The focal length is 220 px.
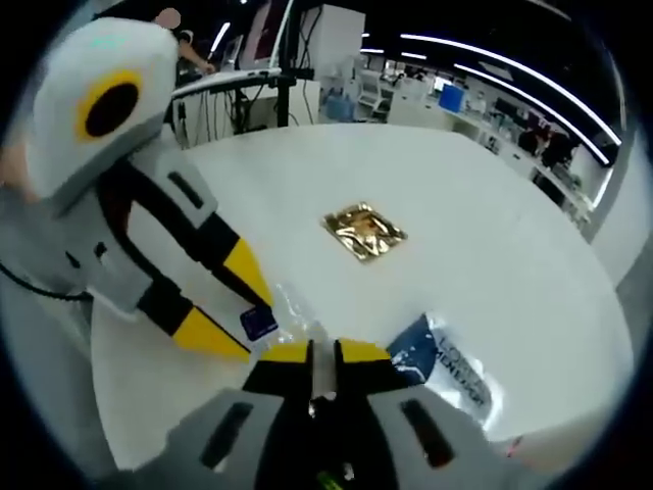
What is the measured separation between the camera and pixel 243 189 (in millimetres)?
235

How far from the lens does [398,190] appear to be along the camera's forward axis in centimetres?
26.3

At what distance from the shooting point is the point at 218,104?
4.109 feet

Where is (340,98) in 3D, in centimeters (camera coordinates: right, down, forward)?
(25.5, -237.1, 291.1)

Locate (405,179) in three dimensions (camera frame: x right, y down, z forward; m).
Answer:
(0.120, -0.095, 0.291)

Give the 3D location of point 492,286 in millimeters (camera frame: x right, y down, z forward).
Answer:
(170, 43, 165)

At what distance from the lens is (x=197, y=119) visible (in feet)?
4.100

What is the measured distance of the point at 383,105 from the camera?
262.1 cm

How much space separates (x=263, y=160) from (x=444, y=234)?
0.261 metres

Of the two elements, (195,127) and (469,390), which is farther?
(195,127)

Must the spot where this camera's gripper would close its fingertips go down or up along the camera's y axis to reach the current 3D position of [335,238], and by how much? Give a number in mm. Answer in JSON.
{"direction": "up", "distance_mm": 60}

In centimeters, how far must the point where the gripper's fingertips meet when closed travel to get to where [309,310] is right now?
2.7

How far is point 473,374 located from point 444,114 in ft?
8.632

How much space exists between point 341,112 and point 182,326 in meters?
3.601

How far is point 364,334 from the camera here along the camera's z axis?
0.131 meters

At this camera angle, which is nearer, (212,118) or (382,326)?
(382,326)

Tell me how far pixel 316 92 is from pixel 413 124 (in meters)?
1.281

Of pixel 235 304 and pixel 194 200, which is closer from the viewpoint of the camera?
pixel 194 200

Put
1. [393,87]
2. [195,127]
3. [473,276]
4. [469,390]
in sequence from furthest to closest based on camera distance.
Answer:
1. [393,87]
2. [195,127]
3. [473,276]
4. [469,390]

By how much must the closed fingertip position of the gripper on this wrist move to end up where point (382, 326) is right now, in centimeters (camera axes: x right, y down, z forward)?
(2.8, 0.1, 0.8)

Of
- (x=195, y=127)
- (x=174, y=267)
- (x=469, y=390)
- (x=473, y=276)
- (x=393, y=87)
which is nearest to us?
(x=469, y=390)

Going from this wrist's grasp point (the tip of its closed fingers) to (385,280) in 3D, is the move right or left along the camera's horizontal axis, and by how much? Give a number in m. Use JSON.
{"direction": "right", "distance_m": 0.037}

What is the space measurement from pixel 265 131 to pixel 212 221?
37.2 centimetres

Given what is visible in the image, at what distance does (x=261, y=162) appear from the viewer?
285mm

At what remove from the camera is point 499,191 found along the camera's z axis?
1.113 feet

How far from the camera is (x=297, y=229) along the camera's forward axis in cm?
19.4

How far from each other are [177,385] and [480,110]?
5631 millimetres
